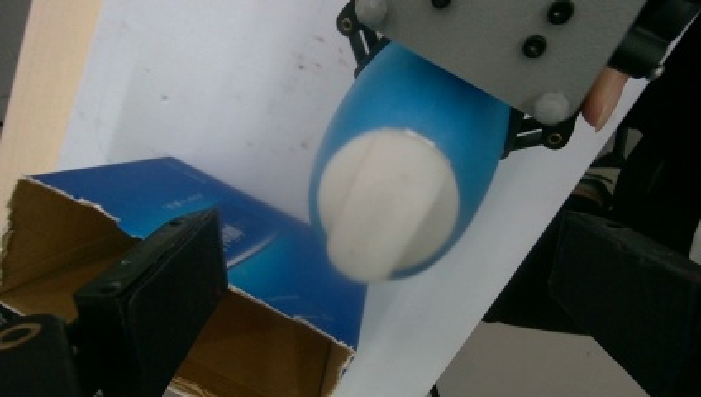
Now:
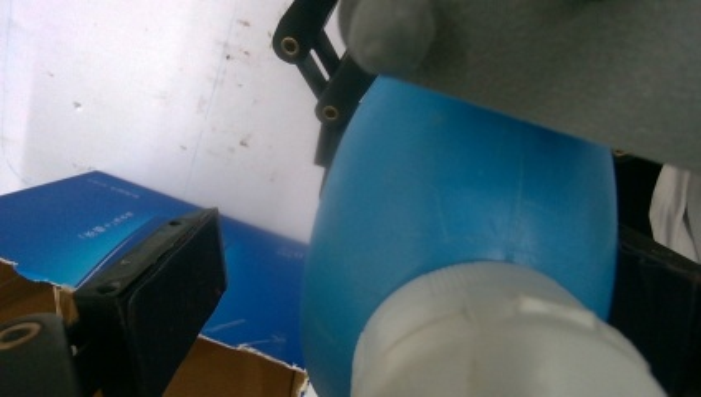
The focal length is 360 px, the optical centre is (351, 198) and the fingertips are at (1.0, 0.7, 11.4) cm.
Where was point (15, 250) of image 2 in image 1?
[116, 209]
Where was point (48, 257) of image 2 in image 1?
[141, 218]
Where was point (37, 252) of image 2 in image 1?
[132, 213]
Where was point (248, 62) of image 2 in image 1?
[318, 73]
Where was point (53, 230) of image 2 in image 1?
[142, 198]
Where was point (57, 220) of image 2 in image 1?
[143, 192]
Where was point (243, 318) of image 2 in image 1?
[297, 294]
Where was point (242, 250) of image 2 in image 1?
[291, 241]
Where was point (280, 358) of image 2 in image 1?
[329, 333]
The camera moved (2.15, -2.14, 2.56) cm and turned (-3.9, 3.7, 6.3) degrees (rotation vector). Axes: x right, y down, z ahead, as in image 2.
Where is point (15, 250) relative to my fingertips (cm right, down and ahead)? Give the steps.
Same point in image 1: (116, 209)
Lens distortion: small
Corrected for the turn = (116, 209) rotated by (3.9, -3.7, -6.3) degrees = (83, 213)
Shift in x = 83 - 15 = 68 px
Pixels from centre = 83 - 351 = -268 px
Depth = (focal length * move right - pixels from centre * move ahead) / shift = (360 * 2.15 - (-268) * 2.56) / 68 = (774 - (-686.08)) / 68 = 1460.08 / 68 = 21.5 cm
Right of the camera = (x - centre x) * depth / focal length = (15 - 351) * 21.5 / 360 = -20.1 cm
Down from the camera = (y - centre y) * depth / focal length = (250 - 198) * 21.5 / 360 = 3.1 cm
Offset = (right, down, depth) - fingertips = (-20.1, 3.1, 21.5) - (1.0, 0.7, 11.4) = (-21.1, 2.4, 10.1) cm
Between the fingers? no
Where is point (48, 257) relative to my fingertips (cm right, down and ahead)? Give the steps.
Same point in image 1: (141, 218)
Lens distortion: small
Corrected for the turn = (141, 218) rotated by (3.9, -3.7, -6.3) degrees = (112, 219)
Shift in x = 112 - 48 = 64 px
Pixels from centre = 112 - 351 = -239 px
Depth = (focal length * move right - pixels from centre * move ahead) / shift = (360 * 2.15 - (-239) * 2.56) / 64 = (774 - (-611.84)) / 64 = 1385.84 / 64 = 21.7 cm
Right of the camera = (x - centre x) * depth / focal length = (48 - 351) * 21.7 / 360 = -18.3 cm
Down from the camera = (y - centre y) * depth / focal length = (257 - 198) * 21.7 / 360 = 3.6 cm
Offset = (right, down, depth) - fingertips = (-18.3, 3.6, 21.7) - (1.0, 0.7, 11.4) = (-19.3, 2.9, 10.3) cm
Between the fingers? no
